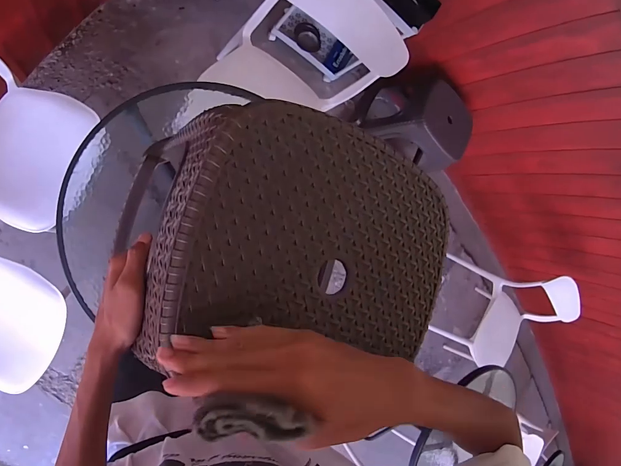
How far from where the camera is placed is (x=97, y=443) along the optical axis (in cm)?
30.3

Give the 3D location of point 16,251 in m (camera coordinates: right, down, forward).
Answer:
(-1.079, 0.042, 1.093)

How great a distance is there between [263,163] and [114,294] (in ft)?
0.602

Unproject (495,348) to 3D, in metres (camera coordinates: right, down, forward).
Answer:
(0.924, 0.510, 1.613)

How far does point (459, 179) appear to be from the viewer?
6.416 ft

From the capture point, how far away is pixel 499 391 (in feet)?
4.173

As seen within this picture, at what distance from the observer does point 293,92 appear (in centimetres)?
98.0

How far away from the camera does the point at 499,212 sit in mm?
2002

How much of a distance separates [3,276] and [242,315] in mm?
858

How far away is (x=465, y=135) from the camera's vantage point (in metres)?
1.469

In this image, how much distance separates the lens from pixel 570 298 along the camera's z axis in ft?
4.837

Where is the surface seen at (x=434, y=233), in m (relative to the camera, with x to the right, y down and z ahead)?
(0.131, -0.002, 0.382)

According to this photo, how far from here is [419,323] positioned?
0.377m

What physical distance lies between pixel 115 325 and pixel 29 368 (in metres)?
0.778

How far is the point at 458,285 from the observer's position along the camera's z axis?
2.126 metres
